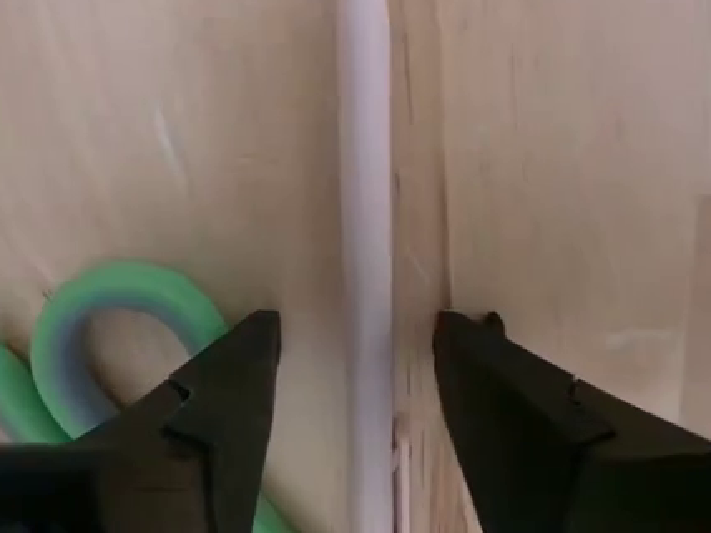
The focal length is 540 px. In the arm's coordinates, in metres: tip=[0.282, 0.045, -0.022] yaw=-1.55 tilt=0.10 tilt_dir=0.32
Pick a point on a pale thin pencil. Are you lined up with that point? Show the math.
Pale thin pencil: at (361, 186)
Where the gripper would land: (361, 332)
Error right in the picture ~ -0.001 m
Error up in the picture ~ 0.031 m
Picture right, in the arm's axes = (cos(yaw), sin(yaw)) = (cos(-1.55), sin(-1.55)) = (0.021, -1.000)
Picture up, in the arm's axes = (-sin(yaw), cos(yaw)) = (1.000, 0.021)
Move = error right * picture right + error up * picture up = -0.001 * (0.021, -1.000) + 0.031 * (1.000, 0.021) = (0.031, 0.002) m
Goal = tip + move = (0.282, 0.045) + (0.031, 0.002) = (0.313, 0.047) m
Length of the move = sqrt(0.031**2 + 0.002**2) = 0.031 m
Lined up (within 0.02 m)? 0.031 >= 0.02, so no
